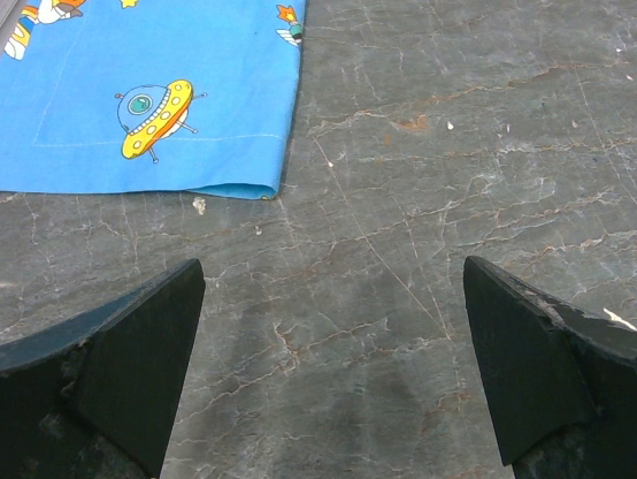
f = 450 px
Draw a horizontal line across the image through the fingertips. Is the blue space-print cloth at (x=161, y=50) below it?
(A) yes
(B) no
B
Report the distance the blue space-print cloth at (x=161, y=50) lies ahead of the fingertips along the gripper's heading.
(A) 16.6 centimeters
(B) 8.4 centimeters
A
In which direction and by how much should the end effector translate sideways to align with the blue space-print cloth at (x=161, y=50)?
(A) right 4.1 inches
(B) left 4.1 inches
B
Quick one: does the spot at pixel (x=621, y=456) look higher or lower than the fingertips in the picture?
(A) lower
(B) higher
A
